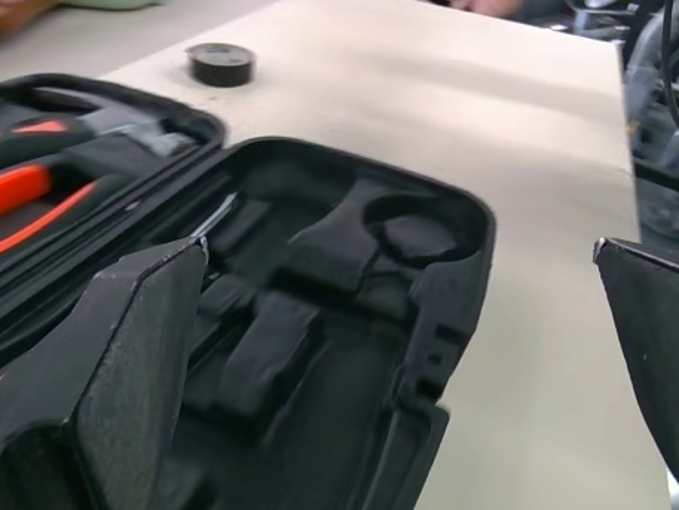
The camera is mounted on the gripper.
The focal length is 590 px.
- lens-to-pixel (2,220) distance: 0.24 metres
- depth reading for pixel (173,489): 0.16 metres
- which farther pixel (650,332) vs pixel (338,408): Pixel (338,408)
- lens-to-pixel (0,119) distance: 0.30 metres
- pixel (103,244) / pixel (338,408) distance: 0.11 metres
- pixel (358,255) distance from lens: 0.24 metres
